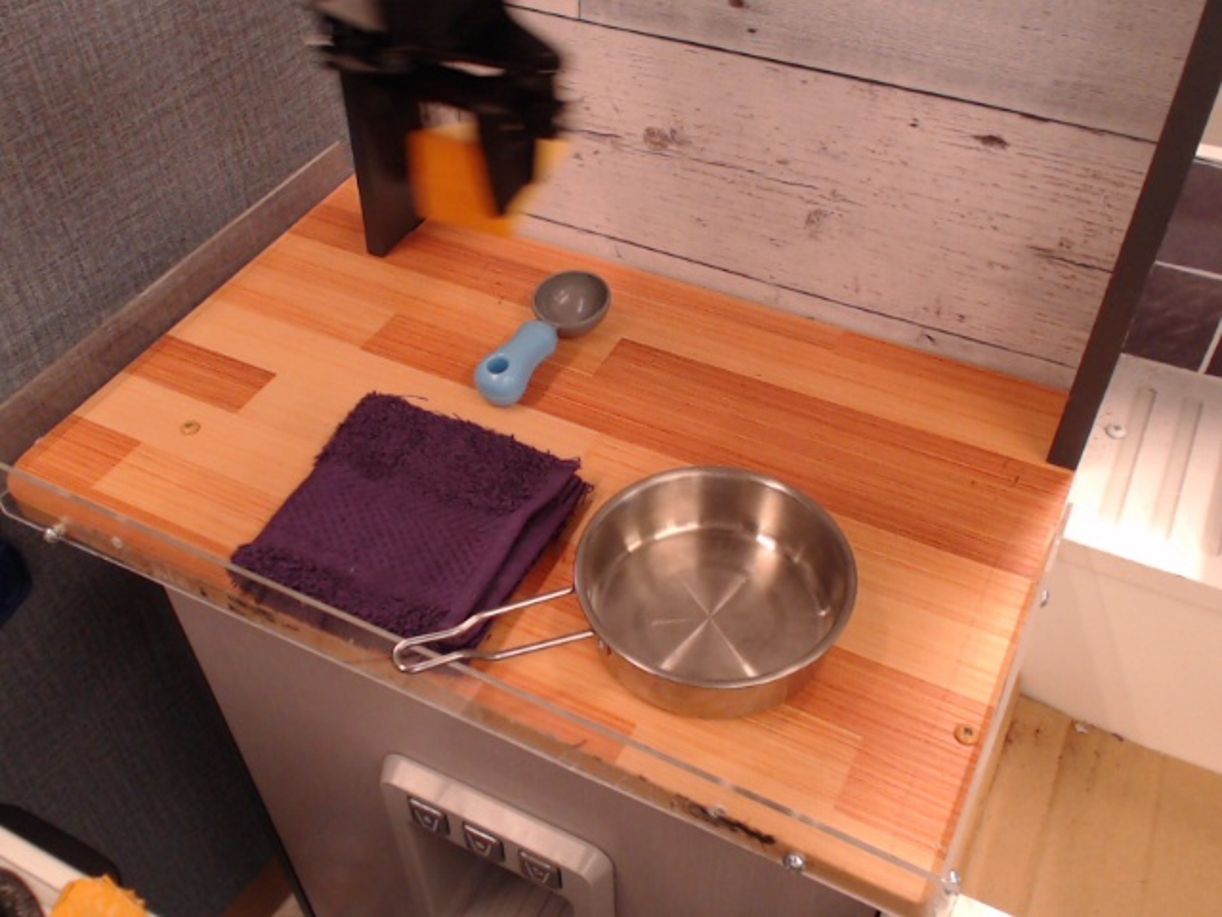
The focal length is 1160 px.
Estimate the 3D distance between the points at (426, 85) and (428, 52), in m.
0.024
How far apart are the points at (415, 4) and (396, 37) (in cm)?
1.9
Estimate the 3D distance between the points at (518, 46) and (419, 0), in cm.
3.4
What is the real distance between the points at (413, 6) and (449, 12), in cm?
1.2
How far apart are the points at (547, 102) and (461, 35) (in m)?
0.036
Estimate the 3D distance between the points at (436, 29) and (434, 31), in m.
0.001
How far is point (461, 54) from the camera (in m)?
0.380
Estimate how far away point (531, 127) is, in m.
0.394
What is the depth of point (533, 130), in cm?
39.5
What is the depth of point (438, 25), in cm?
37.4
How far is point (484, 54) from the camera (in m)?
0.380
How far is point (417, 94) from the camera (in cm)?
41.3
